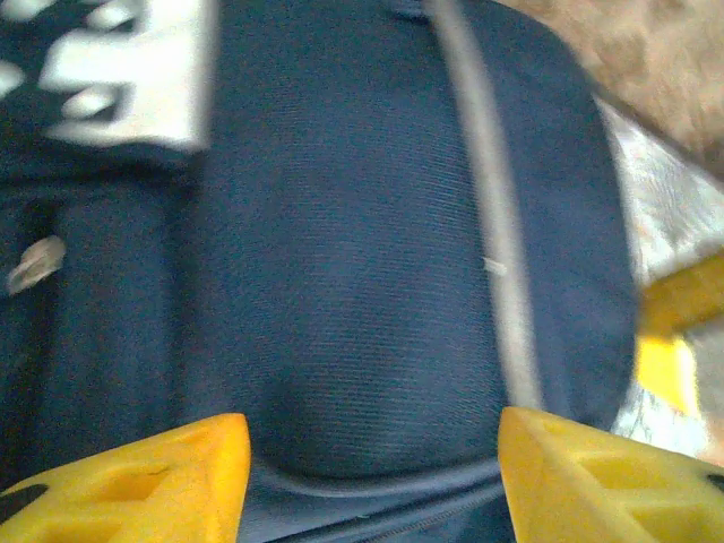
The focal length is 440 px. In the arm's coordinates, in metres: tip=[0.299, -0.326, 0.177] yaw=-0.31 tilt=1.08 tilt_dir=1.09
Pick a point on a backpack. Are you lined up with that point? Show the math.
Backpack: pixel (365, 253)
Where the gripper would land if lowered vertically: (334, 468)
Error right in the image ≈ 0.006 m
Error up in the image ≈ 0.065 m
Image right, in the arm's axes = (cos(yaw), sin(yaw)) = (cos(-0.31), sin(-0.31)) = (0.952, -0.305)
Image up, in the arm's axes = (-sin(yaw), cos(yaw)) = (0.305, 0.952)
Move = error right × image right + error up × image up = 0.006 × (0.952, -0.305) + 0.065 × (0.305, 0.952) = (0.026, 0.060) m
Goal = tip + move = (0.299, -0.326) + (0.026, 0.060) = (0.325, -0.266) m
Distance to move = √(0.026² + 0.060²) = 0.065 m
Lined up (within 0.02 m)? 0.065 ≥ 0.02, so no
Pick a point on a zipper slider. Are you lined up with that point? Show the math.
Zipper slider: pixel (41, 259)
Where the gripper would land if lowered vertically: (334, 468)
Error right in the image ≈ -0.096 m
Error up in the image ≈ 0.058 m
Image right, in the arm's axes = (cos(yaw), sin(yaw)) = (cos(-0.31), sin(-0.31)) = (0.952, -0.305)
Image up, in the arm's axes = (-sin(yaw), cos(yaw)) = (0.305, 0.952)
Move = error right × image right + error up × image up = -0.096 × (0.952, -0.305) + 0.058 × (0.305, 0.952) = (-0.074, 0.084) m
Goal = tip + move = (0.299, -0.326) + (-0.074, 0.084) = (0.225, -0.242) m
Distance to move = √((-0.074)² + 0.084²) = 0.112 m
Lined up (within 0.02 m)? 0.112 ≥ 0.02, so no
